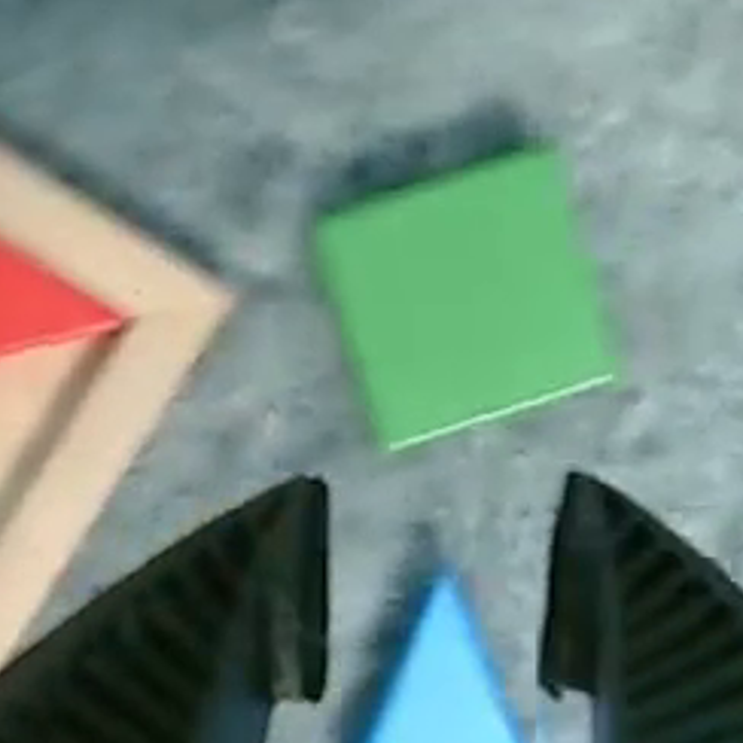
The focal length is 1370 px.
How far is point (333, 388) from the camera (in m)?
0.201
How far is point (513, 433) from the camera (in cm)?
20.3
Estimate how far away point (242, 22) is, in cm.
19.7
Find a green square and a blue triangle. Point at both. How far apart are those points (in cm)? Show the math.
Green square: pixel (467, 293), depth ≈ 19.2 cm
Blue triangle: pixel (418, 729), depth ≈ 19.5 cm
Offset across the image ≈ 6.2 cm
Depth offset = 19.5 − 19.2 = 0.3 cm
Straight-line distance = √(offset across the image² + depth offset²) = √(6.2² + 0.3²) = 6.2 cm
